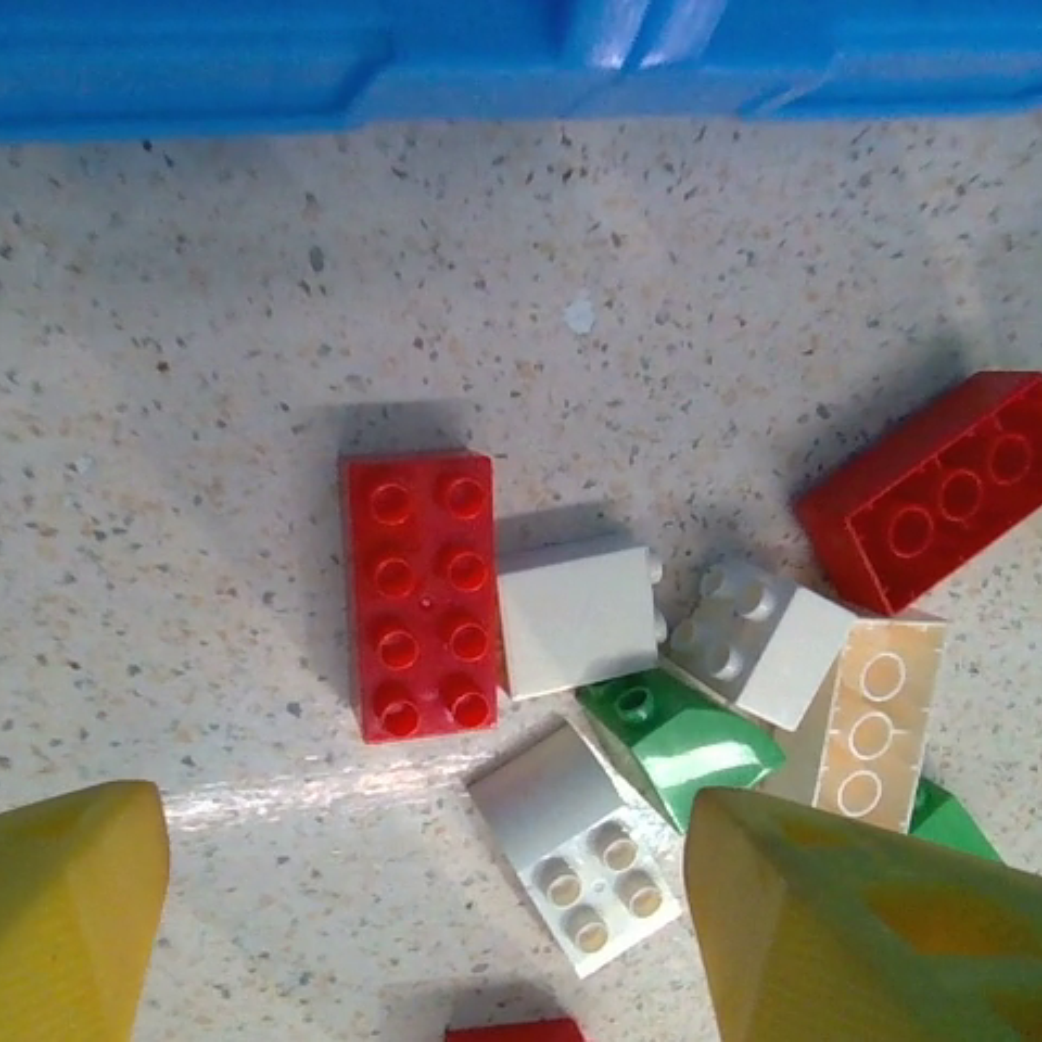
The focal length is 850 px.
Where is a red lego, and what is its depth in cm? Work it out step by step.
Pixel: (984, 454)
Endpoints: (898, 425), (986, 546)
Size in pixels = √((986 - 898)² + (546 - 425)²) = 150 px
True size ≈ 3.7 cm
Distance from the camera = focal length · true size / size in pixels = 850 · 3.7 / 150 = 21.0 cm
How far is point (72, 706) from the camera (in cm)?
19.3
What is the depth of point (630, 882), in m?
0.212
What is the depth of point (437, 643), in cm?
18.8
